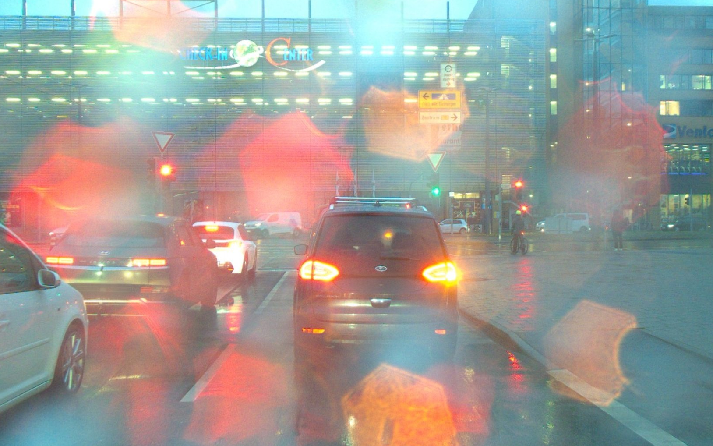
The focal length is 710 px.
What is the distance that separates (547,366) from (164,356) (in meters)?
4.99

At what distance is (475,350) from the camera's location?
7111 millimetres

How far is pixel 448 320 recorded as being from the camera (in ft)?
23.5

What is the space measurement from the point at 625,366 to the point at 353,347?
10.1ft

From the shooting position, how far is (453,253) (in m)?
7.20

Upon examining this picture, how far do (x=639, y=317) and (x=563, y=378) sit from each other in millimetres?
3908

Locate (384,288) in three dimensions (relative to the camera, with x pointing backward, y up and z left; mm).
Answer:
(-7121, -623, -286)

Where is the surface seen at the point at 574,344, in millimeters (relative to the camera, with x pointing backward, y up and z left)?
(-8769, -1454, -2739)

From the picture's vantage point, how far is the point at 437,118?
26672 millimetres

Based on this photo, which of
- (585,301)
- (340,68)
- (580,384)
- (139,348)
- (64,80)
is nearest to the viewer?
(580,384)

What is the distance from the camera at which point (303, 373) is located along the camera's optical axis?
278 inches

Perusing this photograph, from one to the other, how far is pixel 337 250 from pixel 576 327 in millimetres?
4428

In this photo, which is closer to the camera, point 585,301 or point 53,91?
point 585,301

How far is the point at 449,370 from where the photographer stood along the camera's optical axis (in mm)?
7091

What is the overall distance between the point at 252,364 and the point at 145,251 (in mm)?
3179

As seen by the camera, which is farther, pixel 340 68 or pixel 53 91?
pixel 53 91

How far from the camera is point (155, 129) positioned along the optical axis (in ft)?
83.3

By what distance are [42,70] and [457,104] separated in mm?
68095

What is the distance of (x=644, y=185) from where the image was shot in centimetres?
7593

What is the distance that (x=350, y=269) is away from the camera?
7.18 m

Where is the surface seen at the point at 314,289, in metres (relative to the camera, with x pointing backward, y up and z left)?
(-7.16, -0.64, 0.42)

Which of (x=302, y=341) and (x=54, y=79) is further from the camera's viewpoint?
(x=54, y=79)

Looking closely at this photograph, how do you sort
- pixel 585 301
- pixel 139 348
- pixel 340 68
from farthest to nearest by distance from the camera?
pixel 340 68 > pixel 585 301 > pixel 139 348
